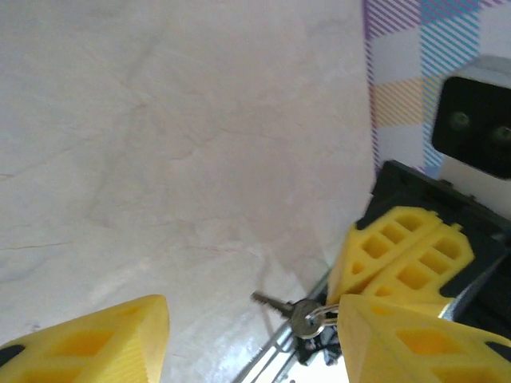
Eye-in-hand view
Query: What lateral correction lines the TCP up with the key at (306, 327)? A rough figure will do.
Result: Right by 2 centimeters.
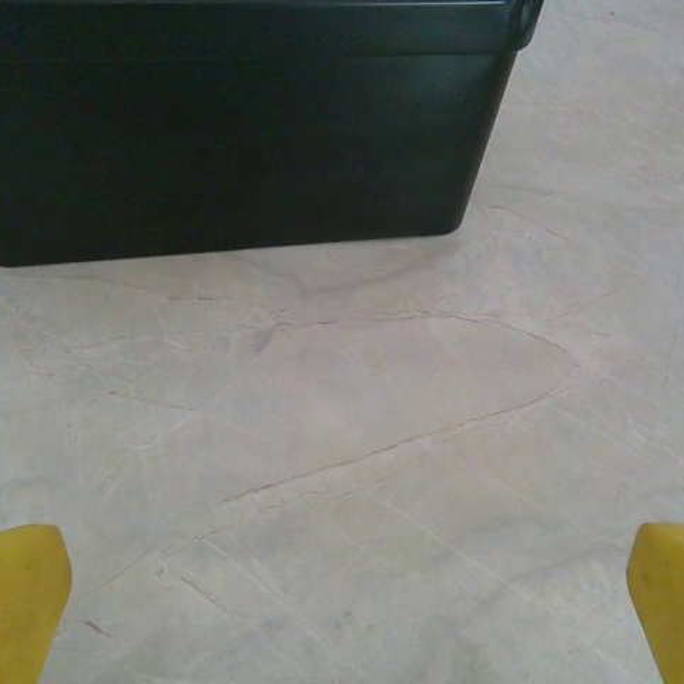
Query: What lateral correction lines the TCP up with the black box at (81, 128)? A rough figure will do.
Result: Left by 7 centimeters.
